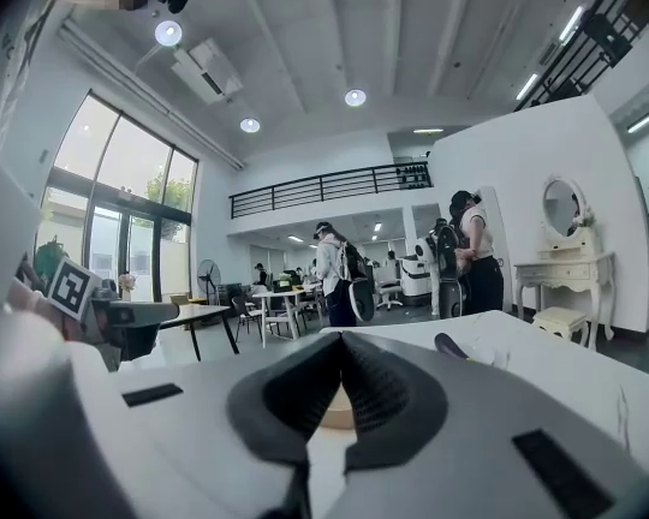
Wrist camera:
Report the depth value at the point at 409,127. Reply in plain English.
The z-distance from the camera to the point at 409,127 is 416.6 cm.

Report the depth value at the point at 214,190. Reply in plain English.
The z-distance from the camera to the point at 214,190 is 465.0 cm.

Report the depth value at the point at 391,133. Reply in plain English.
The z-distance from the camera to the point at 391,133 is 454.1 cm.

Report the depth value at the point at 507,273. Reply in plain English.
The z-distance from the camera to the point at 507,273 is 180.5 cm.

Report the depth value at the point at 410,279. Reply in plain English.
The z-distance from the camera to the point at 410,279 is 322.3 cm.

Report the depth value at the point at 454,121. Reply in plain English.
The z-distance from the camera to the point at 454,121 is 375.1 cm.

